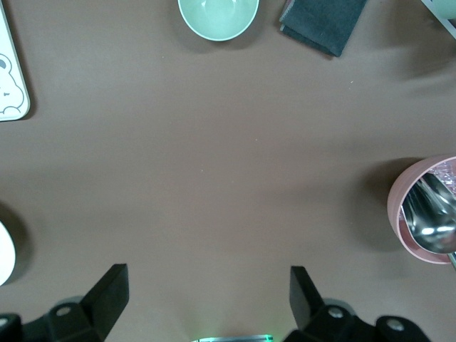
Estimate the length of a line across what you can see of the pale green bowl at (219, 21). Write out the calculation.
True size ≈ 10.5 cm
Edges: (184, 20), (252, 20)
Apparent size = 252 - 184 = 68 px
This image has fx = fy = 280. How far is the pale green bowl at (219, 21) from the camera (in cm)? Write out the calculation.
Distance from the camera = focal length · true size / apparent size = 280 · 10.5 / 68 = 43.2 cm
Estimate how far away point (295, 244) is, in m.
0.574
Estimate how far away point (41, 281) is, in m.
0.594
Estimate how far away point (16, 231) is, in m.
0.562
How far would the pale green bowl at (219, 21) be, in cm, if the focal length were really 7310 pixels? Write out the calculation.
Distance from the camera = focal length · true size / apparent size = 7310 · 10.5 / 68 = 1128.8 cm
